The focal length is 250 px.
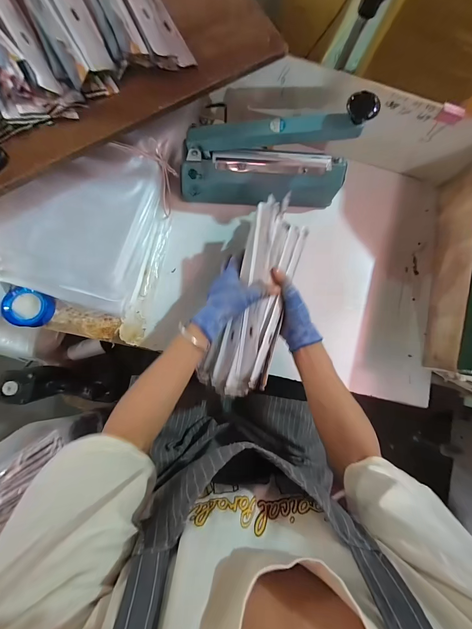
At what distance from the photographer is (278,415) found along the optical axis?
1.597 feet

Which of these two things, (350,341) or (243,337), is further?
(350,341)

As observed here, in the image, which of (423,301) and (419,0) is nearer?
(423,301)

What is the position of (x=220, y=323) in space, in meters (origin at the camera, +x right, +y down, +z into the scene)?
(-0.023, 0.013, 0.364)

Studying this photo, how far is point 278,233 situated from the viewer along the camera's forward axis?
0.388 metres

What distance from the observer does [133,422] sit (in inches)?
12.06

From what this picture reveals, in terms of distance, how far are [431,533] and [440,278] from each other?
1.581ft

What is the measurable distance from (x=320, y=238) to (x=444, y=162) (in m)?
0.316

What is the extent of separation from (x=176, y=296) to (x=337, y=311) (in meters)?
0.336

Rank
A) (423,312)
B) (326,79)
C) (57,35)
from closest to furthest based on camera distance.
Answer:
(57,35) → (326,79) → (423,312)

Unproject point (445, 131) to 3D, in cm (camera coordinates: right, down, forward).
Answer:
(44.0, -38.5, 52.2)

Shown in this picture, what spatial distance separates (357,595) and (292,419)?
0.994 ft

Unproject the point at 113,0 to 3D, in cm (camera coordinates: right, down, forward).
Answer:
(-16.0, -40.9, 32.4)

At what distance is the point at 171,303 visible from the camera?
0.470 metres

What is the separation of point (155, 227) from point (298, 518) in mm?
483

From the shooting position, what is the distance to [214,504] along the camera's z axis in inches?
8.62

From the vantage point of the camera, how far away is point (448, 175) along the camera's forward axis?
0.551 meters

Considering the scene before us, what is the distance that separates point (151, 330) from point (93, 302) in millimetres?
111

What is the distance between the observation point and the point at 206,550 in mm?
182

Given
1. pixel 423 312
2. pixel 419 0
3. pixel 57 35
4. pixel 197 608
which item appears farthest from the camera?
pixel 419 0

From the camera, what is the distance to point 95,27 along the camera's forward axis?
30.8cm

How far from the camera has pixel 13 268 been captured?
401mm

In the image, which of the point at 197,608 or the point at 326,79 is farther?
the point at 326,79
